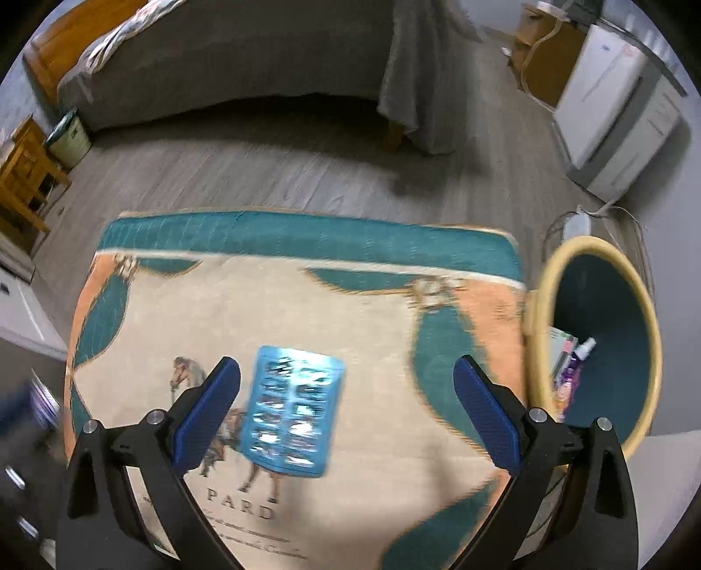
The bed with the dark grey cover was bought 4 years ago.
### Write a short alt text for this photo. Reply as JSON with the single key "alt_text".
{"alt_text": "A robot gripper over a table with a cream and teal printed cover, with a bed and grey wood-look floor in the background."}

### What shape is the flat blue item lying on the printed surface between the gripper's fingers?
It is a rectangle with rounded corners.

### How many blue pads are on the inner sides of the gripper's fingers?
Two

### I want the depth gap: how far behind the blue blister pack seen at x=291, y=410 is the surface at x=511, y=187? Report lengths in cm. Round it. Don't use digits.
thirty-nine centimetres

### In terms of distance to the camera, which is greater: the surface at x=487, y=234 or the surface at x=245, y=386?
the surface at x=487, y=234

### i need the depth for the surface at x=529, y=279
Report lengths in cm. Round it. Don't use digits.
forty-eight centimetres

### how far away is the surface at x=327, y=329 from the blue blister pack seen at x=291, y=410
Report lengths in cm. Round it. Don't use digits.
seven centimetres

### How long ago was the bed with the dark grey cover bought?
4 years ago

